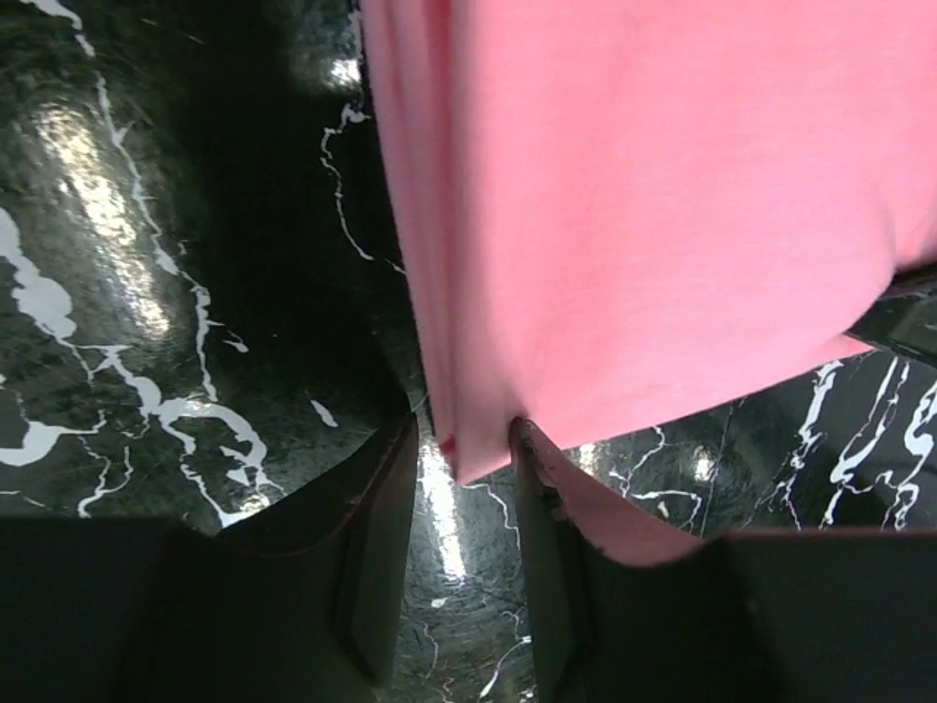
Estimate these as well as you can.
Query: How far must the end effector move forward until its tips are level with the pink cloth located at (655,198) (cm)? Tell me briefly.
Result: The pink cloth located at (655,198): 2.5 centimeters.
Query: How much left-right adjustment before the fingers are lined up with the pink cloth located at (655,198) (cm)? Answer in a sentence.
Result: My estimate is 4.2 centimeters right.
